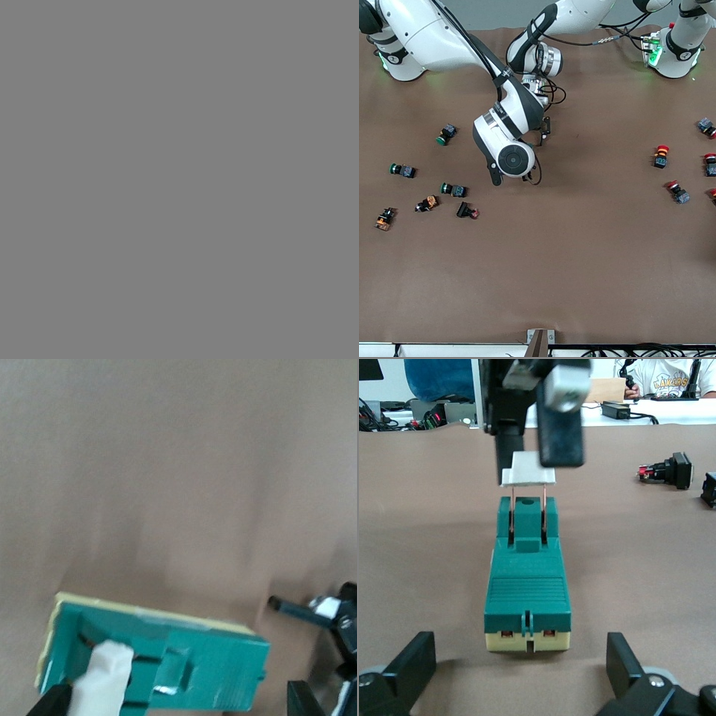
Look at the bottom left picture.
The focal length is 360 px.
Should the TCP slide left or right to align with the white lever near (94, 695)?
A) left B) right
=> A
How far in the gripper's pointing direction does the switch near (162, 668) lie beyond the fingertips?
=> 20 mm
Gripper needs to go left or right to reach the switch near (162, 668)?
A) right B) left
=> B
